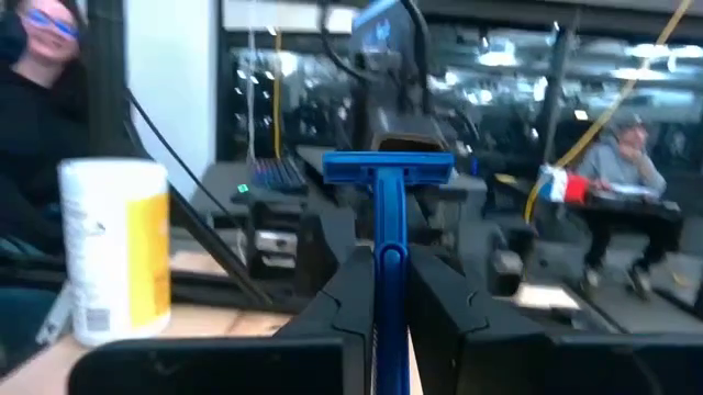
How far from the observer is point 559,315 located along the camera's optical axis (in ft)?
1.901

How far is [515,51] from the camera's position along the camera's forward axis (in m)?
3.231

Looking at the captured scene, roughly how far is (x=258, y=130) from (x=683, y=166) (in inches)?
154.30

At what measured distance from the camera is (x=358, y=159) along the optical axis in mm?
111

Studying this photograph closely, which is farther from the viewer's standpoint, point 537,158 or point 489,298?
point 537,158

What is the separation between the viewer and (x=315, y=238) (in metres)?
0.201

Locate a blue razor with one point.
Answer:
[387, 209]

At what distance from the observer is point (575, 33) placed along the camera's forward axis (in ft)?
10.004

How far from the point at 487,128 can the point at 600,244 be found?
1365 mm

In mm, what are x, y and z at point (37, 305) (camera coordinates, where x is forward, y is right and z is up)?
(496, -454, -154)

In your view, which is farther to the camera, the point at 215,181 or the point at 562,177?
the point at 562,177

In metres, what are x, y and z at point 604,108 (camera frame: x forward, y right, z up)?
(3.255, 2.275, 0.824)

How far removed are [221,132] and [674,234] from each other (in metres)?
3.793

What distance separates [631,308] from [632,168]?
1.006 metres

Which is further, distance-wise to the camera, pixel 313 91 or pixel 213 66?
pixel 313 91

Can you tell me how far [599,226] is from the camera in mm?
2674

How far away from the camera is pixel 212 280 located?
1.886ft

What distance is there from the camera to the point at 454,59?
3.281 metres
